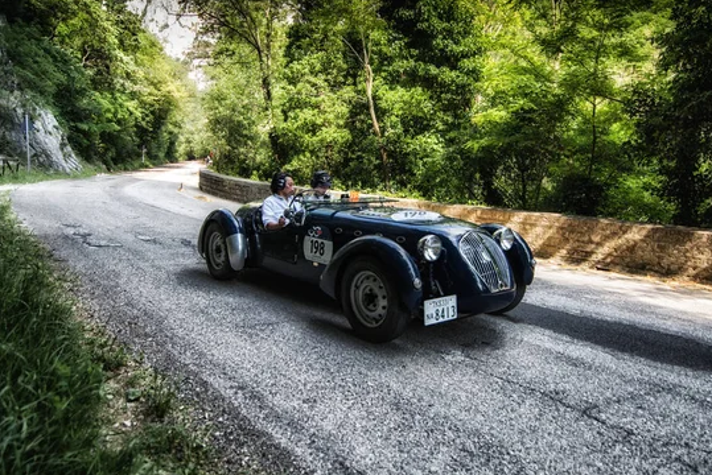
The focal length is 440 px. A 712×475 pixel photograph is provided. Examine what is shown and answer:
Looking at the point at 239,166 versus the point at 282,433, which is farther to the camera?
the point at 239,166

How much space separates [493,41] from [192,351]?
1141 centimetres

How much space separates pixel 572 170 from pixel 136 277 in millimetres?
8820

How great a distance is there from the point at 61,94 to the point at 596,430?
36116 mm

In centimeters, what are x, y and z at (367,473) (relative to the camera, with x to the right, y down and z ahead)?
(6, 110, 207)

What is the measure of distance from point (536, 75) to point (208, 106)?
57.4ft

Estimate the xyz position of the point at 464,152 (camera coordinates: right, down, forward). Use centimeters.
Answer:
(311, -244, 1260)

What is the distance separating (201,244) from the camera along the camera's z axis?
18.9 ft

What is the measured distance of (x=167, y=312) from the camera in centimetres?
420

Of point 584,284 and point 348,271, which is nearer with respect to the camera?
point 348,271

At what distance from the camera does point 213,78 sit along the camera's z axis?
2426 cm

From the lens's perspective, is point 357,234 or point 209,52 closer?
point 357,234

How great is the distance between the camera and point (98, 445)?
6.33 ft

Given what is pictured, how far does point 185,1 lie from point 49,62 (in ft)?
41.4

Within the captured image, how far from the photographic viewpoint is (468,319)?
439 cm

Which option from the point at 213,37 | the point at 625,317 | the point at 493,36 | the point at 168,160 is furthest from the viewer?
the point at 168,160

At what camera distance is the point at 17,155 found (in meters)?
23.8

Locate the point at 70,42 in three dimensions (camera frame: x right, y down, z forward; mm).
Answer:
(-19791, -13538, 31554)

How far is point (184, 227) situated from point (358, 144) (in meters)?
8.85

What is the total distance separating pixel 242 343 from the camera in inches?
140

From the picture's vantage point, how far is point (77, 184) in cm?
1944

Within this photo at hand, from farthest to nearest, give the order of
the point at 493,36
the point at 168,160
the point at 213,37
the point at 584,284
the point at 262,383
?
1. the point at 168,160
2. the point at 213,37
3. the point at 493,36
4. the point at 584,284
5. the point at 262,383

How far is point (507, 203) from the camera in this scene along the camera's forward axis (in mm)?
11742
